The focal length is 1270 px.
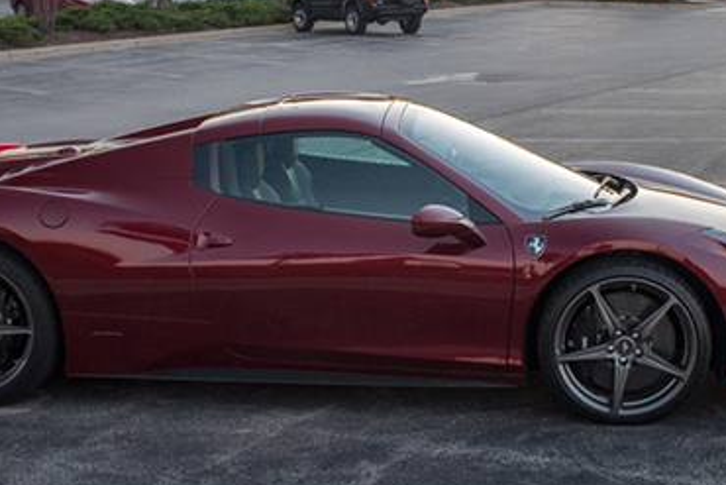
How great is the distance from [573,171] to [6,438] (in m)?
2.96

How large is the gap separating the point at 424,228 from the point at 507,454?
3.19 ft

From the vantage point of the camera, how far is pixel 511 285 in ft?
17.4

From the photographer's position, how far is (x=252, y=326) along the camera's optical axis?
549 centimetres

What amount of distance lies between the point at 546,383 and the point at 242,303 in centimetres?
146

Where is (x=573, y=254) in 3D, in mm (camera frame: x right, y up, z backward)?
(874, -48, -5269)

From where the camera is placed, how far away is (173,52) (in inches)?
1029

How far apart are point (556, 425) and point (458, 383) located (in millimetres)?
449

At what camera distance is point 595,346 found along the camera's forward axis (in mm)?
5332

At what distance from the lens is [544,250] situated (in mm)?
5288

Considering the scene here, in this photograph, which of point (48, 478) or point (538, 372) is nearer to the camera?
point (48, 478)

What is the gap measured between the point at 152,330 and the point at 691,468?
2.33 meters

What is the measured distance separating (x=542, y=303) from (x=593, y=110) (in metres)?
11.5

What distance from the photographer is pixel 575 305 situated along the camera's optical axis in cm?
529

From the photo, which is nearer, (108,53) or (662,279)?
(662,279)

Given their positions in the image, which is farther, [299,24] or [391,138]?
[299,24]

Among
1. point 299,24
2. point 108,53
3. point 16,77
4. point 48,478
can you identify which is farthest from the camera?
point 299,24

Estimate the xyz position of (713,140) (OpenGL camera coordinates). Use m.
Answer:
(3.78, 1.10, -13.70)

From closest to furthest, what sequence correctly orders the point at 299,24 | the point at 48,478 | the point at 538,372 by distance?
the point at 48,478 < the point at 538,372 < the point at 299,24

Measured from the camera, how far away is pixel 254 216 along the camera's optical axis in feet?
18.1

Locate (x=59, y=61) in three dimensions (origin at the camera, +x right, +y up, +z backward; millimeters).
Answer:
(-5730, 3412, -23886)

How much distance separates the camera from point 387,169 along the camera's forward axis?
217 inches

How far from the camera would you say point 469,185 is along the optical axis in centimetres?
545
